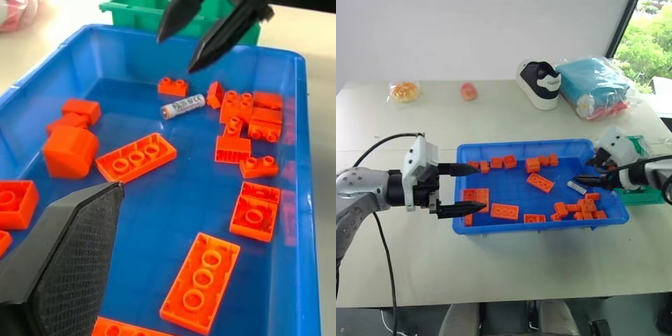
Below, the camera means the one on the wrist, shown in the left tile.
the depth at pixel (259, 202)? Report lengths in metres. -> 0.252 m
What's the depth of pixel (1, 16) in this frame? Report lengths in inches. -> 18.4 in
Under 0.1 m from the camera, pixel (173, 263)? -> no
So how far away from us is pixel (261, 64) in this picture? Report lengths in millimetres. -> 352 mm
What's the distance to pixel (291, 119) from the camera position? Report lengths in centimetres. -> 27.6 cm
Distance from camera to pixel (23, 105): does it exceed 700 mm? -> no
